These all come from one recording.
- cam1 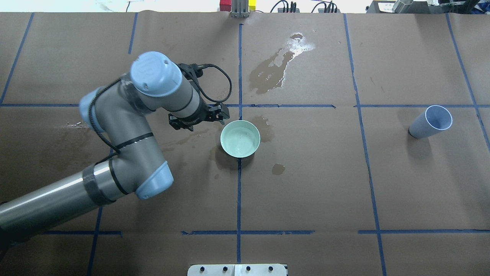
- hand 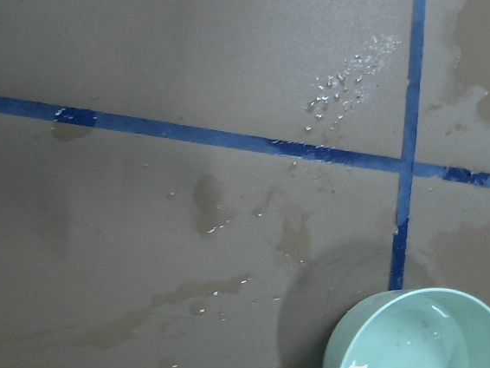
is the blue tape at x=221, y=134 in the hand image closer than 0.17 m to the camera Nope
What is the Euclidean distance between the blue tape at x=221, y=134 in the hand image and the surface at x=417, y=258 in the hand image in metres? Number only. 0.16
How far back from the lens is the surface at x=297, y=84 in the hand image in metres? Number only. 0.27
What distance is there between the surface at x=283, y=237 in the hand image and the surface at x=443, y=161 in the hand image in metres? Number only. 0.13
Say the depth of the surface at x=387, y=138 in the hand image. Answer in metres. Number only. 0.28
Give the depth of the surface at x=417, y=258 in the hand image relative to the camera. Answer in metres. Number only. 0.28
